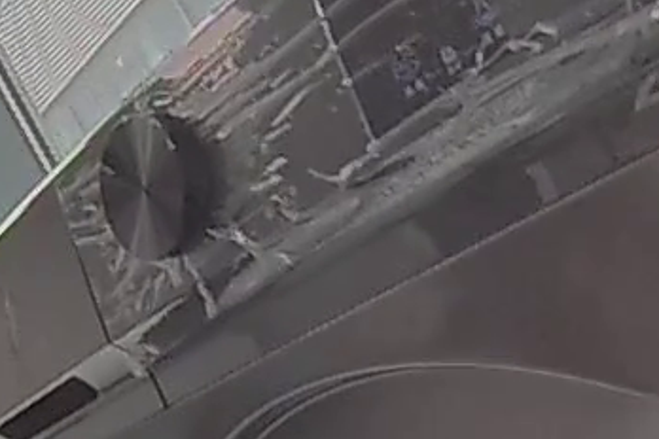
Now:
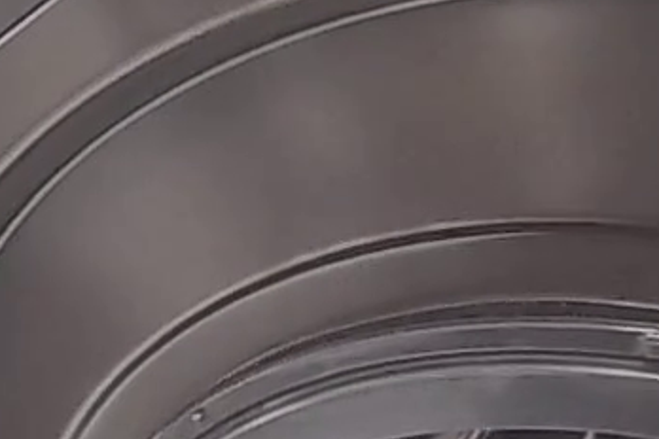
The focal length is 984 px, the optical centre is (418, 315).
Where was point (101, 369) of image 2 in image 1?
out of view
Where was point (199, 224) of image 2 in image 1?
out of view
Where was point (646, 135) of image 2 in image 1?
out of view
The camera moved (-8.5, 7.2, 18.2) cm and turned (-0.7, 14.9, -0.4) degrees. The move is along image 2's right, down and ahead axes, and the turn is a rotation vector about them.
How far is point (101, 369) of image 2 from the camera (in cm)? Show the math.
Same point in image 1: out of view, so can't triangulate
Estimated depth ≈ 22.9 cm
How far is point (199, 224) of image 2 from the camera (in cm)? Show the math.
Same point in image 1: out of view, so can't triangulate
Estimated depth ≈ 20.1 cm
